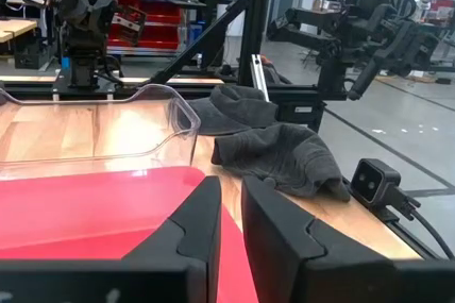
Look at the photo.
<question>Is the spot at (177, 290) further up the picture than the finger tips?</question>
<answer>no</answer>
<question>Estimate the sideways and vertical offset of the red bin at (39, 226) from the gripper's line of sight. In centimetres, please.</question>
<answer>15.6 centimetres to the left, 12.8 centimetres down</answer>
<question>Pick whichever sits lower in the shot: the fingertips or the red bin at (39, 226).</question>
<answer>the red bin at (39, 226)</answer>
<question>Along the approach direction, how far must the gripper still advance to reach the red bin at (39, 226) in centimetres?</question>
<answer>16.5 centimetres</answer>
